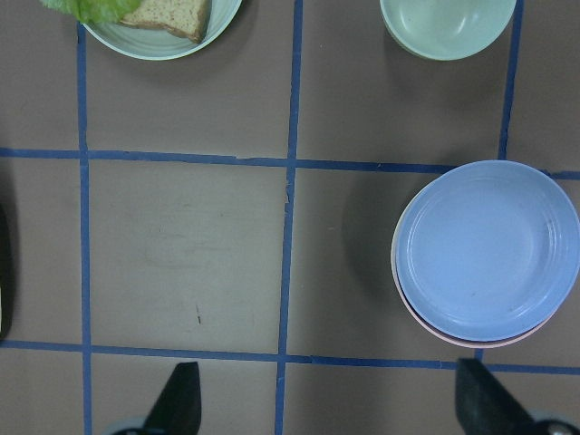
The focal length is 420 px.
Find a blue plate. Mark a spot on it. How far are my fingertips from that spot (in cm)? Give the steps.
Where the fingertips would meet: at (325, 369), depth ≈ 16.0 cm
Blue plate: at (488, 242), depth ≈ 49.2 cm
Forward = object depth - fingertip depth = 49.2 - 16.0 = 33.2 cm
Right of the fingertips ≈ 21.6 cm
Down from the fingertips ≈ -3.0 cm
Straight-line distance = sqrt(forward^2 + right^2 + down^2) = sqrt(33.2^2 + 21.6^2 + (-3.0)^2) = 39.7 cm
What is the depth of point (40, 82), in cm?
48.0
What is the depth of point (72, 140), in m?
0.489
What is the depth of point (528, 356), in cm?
52.1
